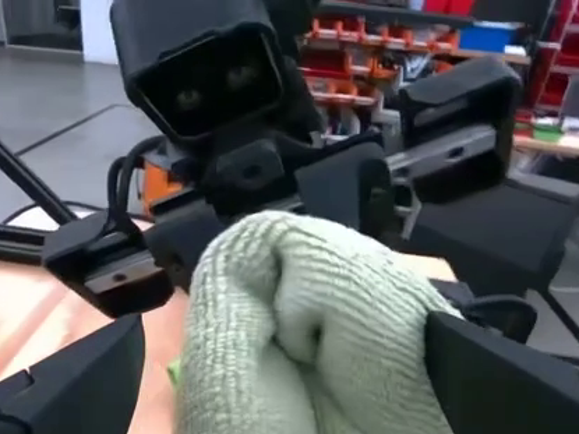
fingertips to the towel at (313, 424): 0.9 inches.
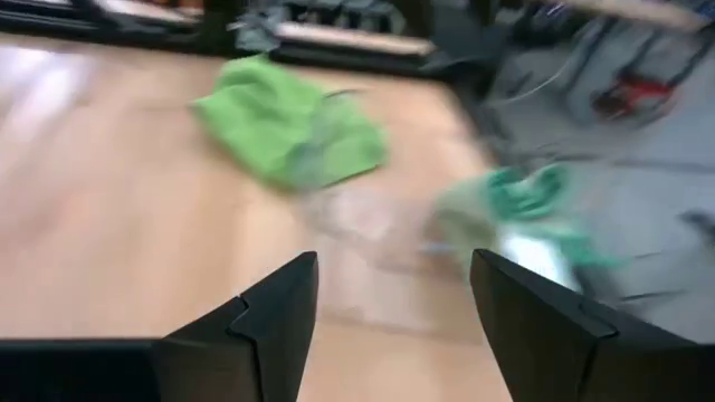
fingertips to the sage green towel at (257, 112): 13.4 inches.
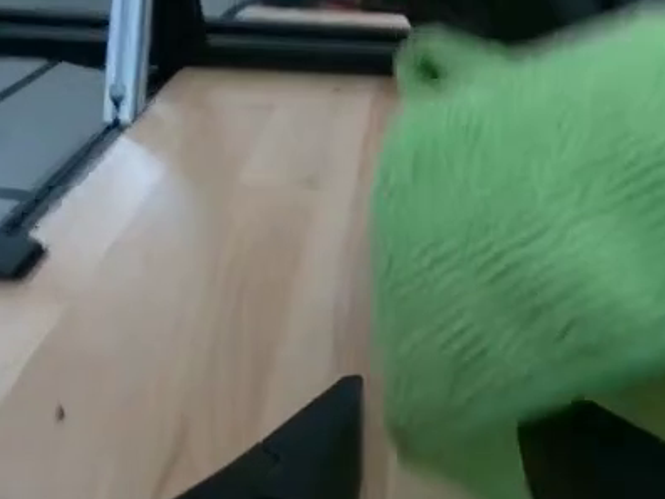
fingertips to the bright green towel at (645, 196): 2.1 inches.
